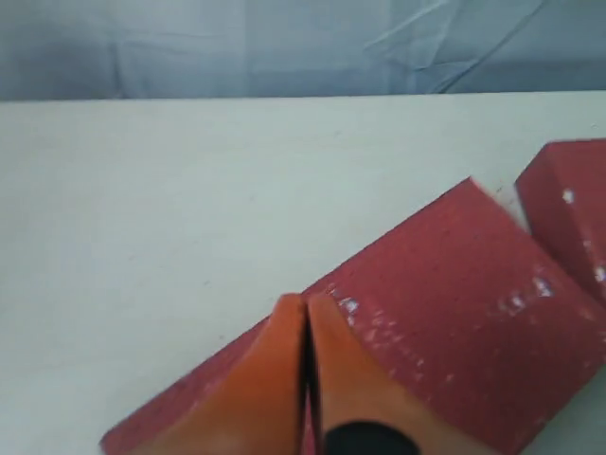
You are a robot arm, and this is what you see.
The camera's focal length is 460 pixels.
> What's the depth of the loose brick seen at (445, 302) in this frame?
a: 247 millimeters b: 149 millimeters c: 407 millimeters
a
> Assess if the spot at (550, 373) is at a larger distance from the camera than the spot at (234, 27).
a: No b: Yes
a
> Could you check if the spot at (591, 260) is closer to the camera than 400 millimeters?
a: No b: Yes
b
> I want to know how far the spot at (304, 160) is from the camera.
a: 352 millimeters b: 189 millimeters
a
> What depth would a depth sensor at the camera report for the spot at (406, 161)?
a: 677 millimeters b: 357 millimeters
b
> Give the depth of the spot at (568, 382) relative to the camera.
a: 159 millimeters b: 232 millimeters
b
